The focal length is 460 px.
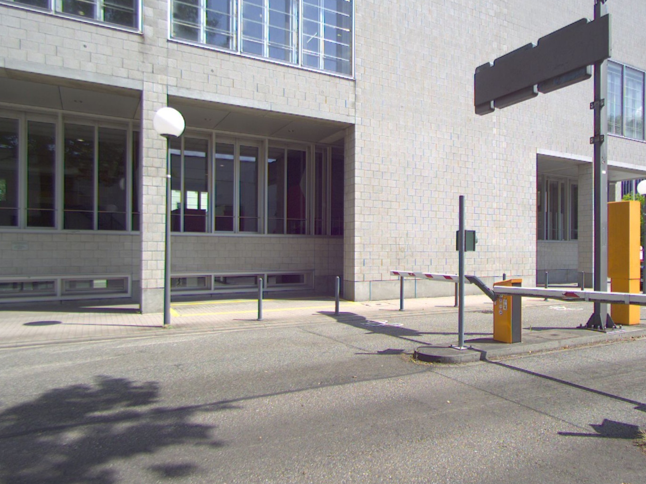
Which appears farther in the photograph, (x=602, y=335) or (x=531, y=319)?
(x=531, y=319)

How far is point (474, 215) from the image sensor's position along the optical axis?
587 inches

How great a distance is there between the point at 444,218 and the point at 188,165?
29.0 m

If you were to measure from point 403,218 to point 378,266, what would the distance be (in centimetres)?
160

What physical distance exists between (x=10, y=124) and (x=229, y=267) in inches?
314

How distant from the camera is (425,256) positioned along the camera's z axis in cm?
1400

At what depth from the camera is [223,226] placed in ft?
50.4

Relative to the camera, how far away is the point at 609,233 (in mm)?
8492

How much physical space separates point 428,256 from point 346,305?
3.78m

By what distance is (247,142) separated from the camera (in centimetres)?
1474

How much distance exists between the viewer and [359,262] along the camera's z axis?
12957 mm

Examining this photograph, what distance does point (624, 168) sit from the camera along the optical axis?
19812 mm

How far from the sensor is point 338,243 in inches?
616

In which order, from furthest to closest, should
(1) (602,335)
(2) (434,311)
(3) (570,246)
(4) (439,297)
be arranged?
(3) (570,246)
(4) (439,297)
(2) (434,311)
(1) (602,335)

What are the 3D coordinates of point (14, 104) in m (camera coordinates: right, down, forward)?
(-7.42, -3.20, 11.77)

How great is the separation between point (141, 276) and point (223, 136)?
5.54 meters

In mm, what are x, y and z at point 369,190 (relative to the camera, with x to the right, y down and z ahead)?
(1340, -1414, 13138)

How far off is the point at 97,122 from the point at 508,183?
41.9ft

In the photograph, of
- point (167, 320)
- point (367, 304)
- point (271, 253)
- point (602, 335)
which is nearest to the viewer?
point (602, 335)

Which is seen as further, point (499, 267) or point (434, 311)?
point (499, 267)

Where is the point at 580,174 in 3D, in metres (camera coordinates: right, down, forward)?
(10.37, -2.61, 18.02)

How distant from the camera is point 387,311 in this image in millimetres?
10770
